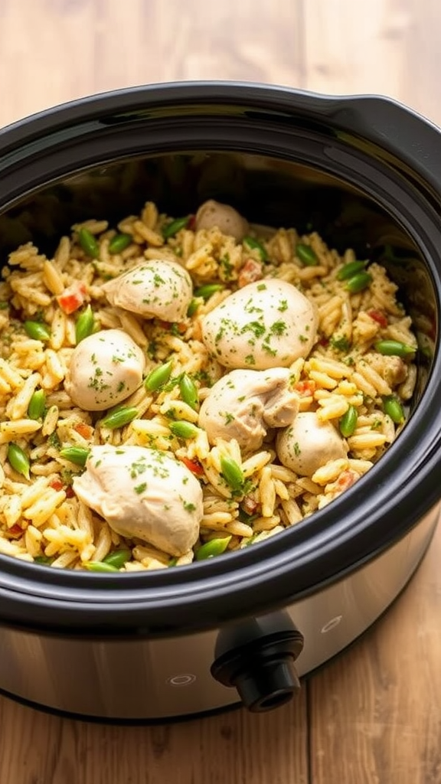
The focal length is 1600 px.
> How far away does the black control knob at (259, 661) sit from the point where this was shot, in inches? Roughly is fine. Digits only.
33
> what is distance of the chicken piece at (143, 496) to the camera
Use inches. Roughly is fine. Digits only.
35
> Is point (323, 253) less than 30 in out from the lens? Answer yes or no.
No
